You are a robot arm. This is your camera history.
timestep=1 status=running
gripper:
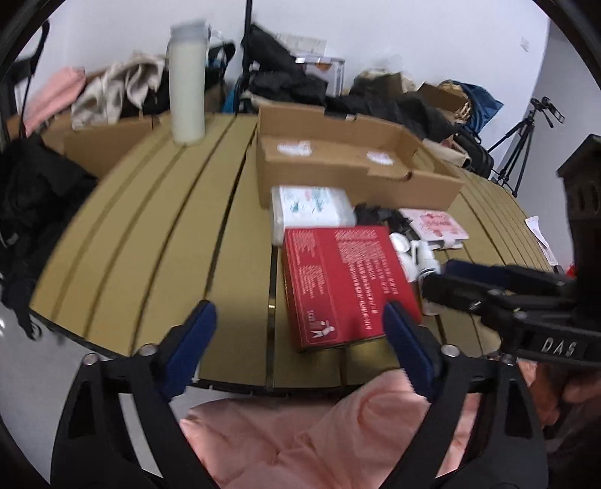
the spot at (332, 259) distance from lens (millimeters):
188
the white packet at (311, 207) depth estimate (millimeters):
226
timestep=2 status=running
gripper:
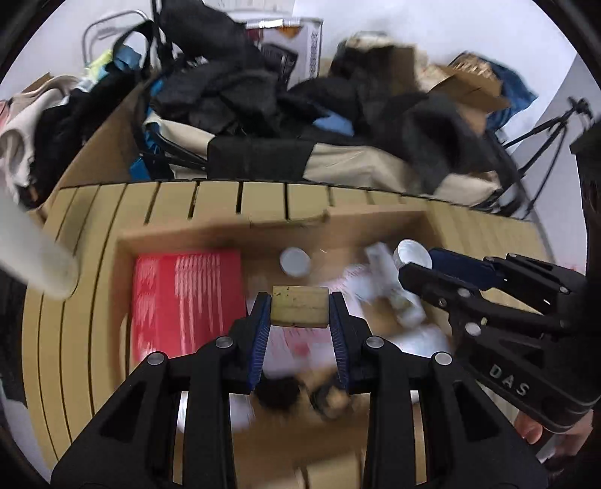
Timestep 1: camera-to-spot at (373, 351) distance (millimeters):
179
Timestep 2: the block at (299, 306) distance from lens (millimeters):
118
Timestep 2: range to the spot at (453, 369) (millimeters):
54
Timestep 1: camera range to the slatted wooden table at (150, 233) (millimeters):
220
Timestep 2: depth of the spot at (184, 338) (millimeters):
160
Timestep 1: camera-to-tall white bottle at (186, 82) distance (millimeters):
276
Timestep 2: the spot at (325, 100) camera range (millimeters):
467
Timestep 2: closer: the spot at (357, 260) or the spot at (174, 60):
spot at (357, 260)
